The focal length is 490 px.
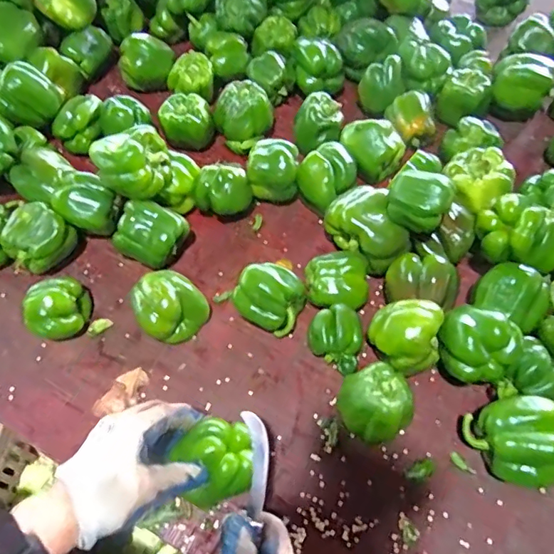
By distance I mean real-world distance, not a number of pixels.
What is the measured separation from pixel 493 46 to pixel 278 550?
33.59 inches

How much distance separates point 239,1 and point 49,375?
0.585m

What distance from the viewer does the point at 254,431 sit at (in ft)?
1.432

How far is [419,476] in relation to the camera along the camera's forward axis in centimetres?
50.3

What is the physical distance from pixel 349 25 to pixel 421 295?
46.6cm

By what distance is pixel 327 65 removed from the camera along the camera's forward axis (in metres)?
0.731

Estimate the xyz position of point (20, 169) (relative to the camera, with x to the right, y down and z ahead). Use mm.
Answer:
(-327, -138, 625)

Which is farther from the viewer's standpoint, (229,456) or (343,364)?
(343,364)

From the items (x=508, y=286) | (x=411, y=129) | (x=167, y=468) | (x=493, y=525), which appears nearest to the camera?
(x=167, y=468)

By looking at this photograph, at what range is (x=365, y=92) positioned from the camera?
714 millimetres

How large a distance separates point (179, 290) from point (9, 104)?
0.361 meters

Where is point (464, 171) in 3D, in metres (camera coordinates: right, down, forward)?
(0.228, -0.129, 0.597)

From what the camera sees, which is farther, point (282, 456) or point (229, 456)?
point (282, 456)

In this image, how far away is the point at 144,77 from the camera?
740 millimetres

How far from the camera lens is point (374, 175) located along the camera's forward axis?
0.660 metres

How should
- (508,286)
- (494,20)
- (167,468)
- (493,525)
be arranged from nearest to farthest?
(167,468) → (493,525) → (508,286) → (494,20)

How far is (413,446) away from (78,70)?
701mm

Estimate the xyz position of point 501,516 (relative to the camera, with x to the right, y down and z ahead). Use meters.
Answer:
(0.222, 0.237, 0.484)

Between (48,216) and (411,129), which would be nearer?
(48,216)

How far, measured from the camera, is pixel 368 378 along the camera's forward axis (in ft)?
1.597

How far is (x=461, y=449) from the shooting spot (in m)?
0.513

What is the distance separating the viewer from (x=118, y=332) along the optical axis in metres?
0.580

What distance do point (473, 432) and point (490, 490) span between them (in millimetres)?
56
